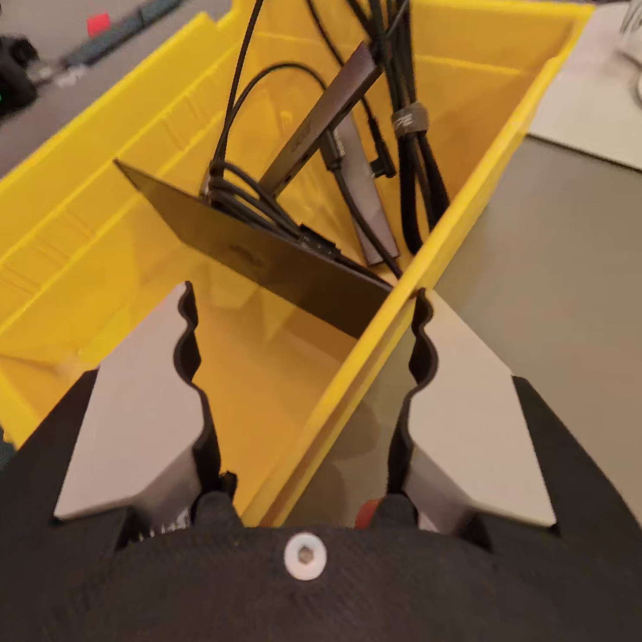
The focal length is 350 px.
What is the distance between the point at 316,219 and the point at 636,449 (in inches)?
8.52

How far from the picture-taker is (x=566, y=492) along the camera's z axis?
6.5cm

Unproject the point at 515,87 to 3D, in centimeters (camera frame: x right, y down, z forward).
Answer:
(9.2, -11.2, 17.0)

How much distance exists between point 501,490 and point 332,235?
0.666ft

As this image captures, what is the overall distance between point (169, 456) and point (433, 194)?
15.8 cm

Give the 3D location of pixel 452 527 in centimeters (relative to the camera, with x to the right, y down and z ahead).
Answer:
(2.4, 3.8, 6.6)

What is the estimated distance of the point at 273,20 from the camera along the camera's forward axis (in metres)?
0.22

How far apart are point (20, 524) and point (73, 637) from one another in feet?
0.08

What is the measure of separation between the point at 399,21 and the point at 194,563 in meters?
0.19

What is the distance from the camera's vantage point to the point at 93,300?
22.6cm

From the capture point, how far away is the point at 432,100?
0.19 meters

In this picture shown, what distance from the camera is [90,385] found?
8.0 cm

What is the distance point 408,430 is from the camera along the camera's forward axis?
0.07 meters

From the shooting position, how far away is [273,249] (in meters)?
0.17

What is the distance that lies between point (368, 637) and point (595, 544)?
4.0 centimetres

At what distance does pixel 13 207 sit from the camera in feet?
0.57

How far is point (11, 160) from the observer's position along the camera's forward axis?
0.39 m

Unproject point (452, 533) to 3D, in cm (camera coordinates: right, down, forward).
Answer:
(2.4, 4.0, 6.7)
